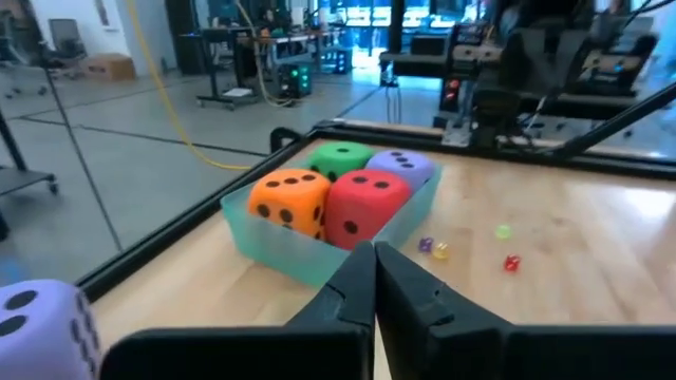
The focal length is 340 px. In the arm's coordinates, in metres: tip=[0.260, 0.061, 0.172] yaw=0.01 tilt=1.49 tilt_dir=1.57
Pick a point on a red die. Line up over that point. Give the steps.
Red die: at (370, 193)
Spot straight below the gripper: below the image
Gap right in the image ≈ 0.023 m
Gap up in the image ≈ 0.239 m
Image right, in the arm's axes = (cos(yaw), sin(yaw)) = (cos(0.01), sin(0.01)) = (1.000, 0.010)
Image up, in the arm's axes = (-sin(yaw), cos(yaw)) = (-0.010, 1.000)
Move = gap right × image right + gap up × image up = 0.023 × (1.000, 0.010) + 0.239 × (-0.010, 1.000) = (0.021, 0.239) m
Goal = tip + move = (0.260, 0.061) + (0.021, 0.239) = (0.281, 0.300) m
Length of the move = √(0.021² + 0.239²) = 0.240 m
Lined up to begin with (within 0.02 m)? 0.240 ≥ 0.02, so no
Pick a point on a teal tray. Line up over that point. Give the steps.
Teal tray: at (301, 257)
Spot straight below the gripper: below the image
Gap right in the image ≈ -0.046 m
Gap up in the image ≈ 0.190 m
Image right, in the arm's axes = (cos(yaw), sin(yaw)) = (cos(0.01), sin(0.01)) = (1.000, 0.010)
Image up, in the arm's axes = (-sin(yaw), cos(yaw)) = (-0.010, 1.000)
Move = gap right × image right + gap up × image up = -0.046 × (1.000, 0.010) + 0.190 × (-0.010, 1.000) = (-0.048, 0.190) m
Goal = tip + move = (0.260, 0.061) + (-0.048, 0.190) = (0.212, 0.251) m
Length of the move = √((-0.048)² + 0.190²) = 0.196 m
Lined up to begin with (within 0.02 m)? 0.196 ≥ 0.02, so no
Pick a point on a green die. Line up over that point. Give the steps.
Green die: at (339, 157)
Spot straight below the gripper: below the image
Gap right in the image ≈ -0.010 m
Gap up in the image ≈ 0.347 m
Image right, in the arm's axes = (cos(yaw), sin(yaw)) = (cos(0.01), sin(0.01)) = (1.000, 0.010)
Image up, in the arm's axes = (-sin(yaw), cos(yaw)) = (-0.010, 1.000)
Move = gap right × image right + gap up × image up = -0.010 × (1.000, 0.010) + 0.347 × (-0.010, 1.000) = (-0.013, 0.347) m
Goal = tip + move = (0.260, 0.061) + (-0.013, 0.347) = (0.247, 0.408) m
Length of the move = √((-0.013)² + 0.347²) = 0.347 m
Lined up to begin with (within 0.02 m)? 0.347 ≥ 0.02, so no
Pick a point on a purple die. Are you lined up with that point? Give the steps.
Purple die: at (405, 163)
Spot straight below the gripper: below the image
Gap right in the image ≈ 0.075 m
Gap up in the image ≈ 0.330 m
Image right, in the arm's axes = (cos(yaw), sin(yaw)) = (cos(0.01), sin(0.01)) = (1.000, 0.010)
Image up, in the arm's axes = (-sin(yaw), cos(yaw)) = (-0.010, 1.000)
Move = gap right × image right + gap up × image up = 0.075 × (1.000, 0.010) + 0.330 × (-0.010, 1.000) = (0.072, 0.331) m
Goal = tip + move = (0.260, 0.061) + (0.072, 0.331) = (0.332, 0.392) m
Length of the move = √(0.072² + 0.331²) = 0.339 m
Lined up (within 0.02 m)? 0.339 ≥ 0.02, so no
